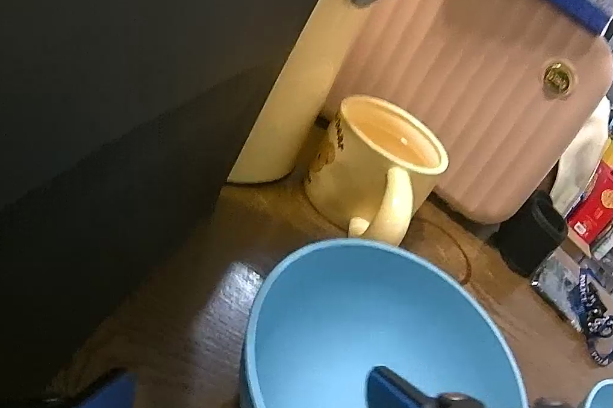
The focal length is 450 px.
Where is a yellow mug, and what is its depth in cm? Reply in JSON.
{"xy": [379, 162], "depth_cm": 29.5}
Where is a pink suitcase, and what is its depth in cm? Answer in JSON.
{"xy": [463, 45], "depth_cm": 32.1}
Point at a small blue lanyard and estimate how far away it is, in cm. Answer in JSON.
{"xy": [597, 325], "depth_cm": 37.9}
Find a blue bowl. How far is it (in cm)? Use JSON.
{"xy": [342, 309], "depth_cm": 23.3}
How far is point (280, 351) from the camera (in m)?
0.211
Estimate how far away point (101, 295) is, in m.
0.208
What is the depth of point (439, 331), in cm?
23.1
